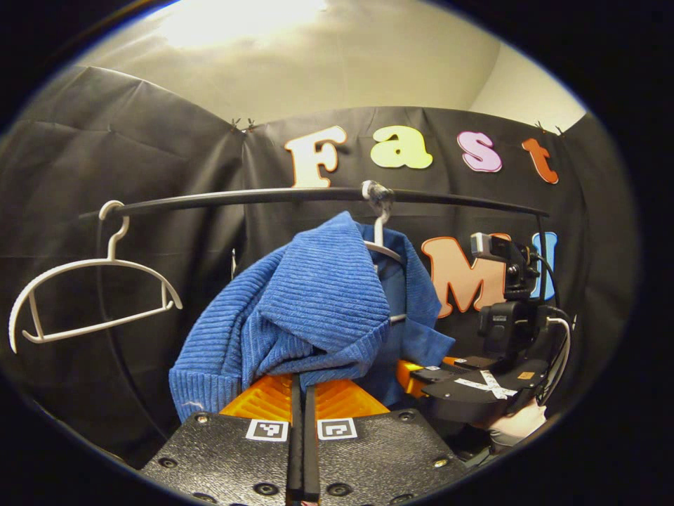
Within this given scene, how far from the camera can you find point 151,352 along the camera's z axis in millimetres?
419

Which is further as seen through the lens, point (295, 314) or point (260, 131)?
point (260, 131)

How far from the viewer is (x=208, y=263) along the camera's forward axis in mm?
716

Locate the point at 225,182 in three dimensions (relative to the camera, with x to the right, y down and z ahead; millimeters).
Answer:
(-483, -362, 860)

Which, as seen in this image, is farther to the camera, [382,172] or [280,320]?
[382,172]

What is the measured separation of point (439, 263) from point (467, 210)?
231 mm

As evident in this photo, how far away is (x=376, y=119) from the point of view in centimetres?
82.4

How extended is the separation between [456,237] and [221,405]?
745 mm

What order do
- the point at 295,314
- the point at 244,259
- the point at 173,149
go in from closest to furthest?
the point at 295,314
the point at 173,149
the point at 244,259

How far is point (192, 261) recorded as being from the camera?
64.0cm

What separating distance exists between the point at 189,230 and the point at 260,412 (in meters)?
0.747

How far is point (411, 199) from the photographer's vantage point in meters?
0.283

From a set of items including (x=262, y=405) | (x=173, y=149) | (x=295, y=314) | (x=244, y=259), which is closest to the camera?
(x=262, y=405)

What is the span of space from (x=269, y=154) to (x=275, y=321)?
3.516ft

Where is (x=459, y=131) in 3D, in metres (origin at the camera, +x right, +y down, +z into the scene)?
(0.542, -0.569, 0.713)

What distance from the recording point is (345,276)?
12.5cm

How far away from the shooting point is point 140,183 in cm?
43.2

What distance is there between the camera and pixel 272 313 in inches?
4.03

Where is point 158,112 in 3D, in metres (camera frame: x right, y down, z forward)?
(-0.589, -0.580, 0.440)

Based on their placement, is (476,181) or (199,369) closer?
(199,369)

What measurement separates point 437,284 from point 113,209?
792 millimetres

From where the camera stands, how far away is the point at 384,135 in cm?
79.4

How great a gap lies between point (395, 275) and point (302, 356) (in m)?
0.212
